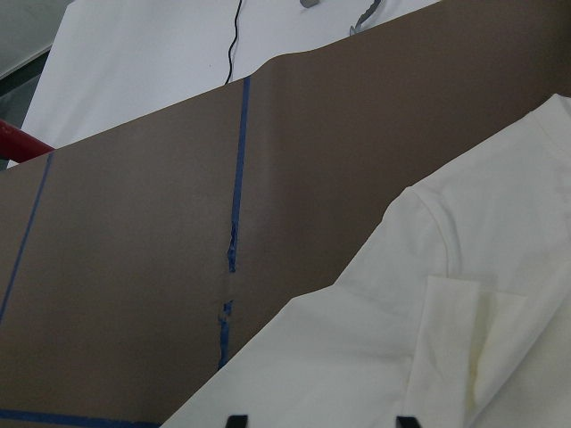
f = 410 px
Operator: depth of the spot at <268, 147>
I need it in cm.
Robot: 45.3 cm
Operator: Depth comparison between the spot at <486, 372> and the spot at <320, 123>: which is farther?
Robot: the spot at <320, 123>
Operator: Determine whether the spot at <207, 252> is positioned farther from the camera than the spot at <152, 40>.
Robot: no
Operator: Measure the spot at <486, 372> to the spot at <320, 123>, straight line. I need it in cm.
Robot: 27.1 cm
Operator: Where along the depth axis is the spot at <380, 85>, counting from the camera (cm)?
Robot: 41.0 cm
